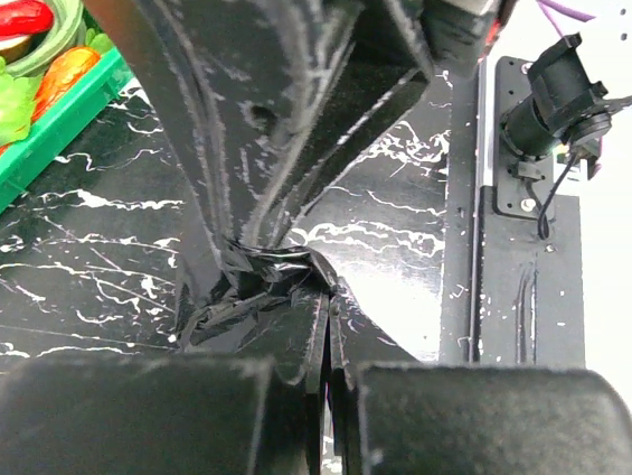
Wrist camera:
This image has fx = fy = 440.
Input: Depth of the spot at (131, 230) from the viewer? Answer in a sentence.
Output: The spot at (131, 230) sits 42.6 cm from the camera.
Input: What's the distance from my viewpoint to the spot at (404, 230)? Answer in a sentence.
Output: The spot at (404, 230) sits 45.9 cm from the camera.
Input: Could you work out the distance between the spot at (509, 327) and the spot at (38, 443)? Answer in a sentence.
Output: The 3D distance between the spot at (509, 327) and the spot at (38, 443) comes to 47.7 cm.
